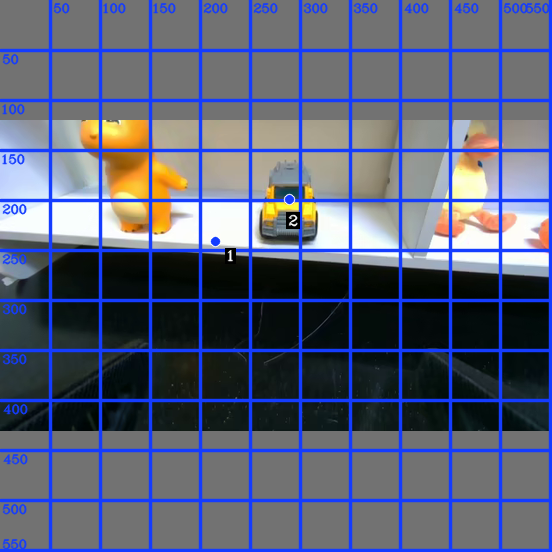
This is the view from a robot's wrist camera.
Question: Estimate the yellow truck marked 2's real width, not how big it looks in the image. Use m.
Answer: 0.052

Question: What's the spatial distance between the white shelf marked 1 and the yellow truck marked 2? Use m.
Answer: 0.093

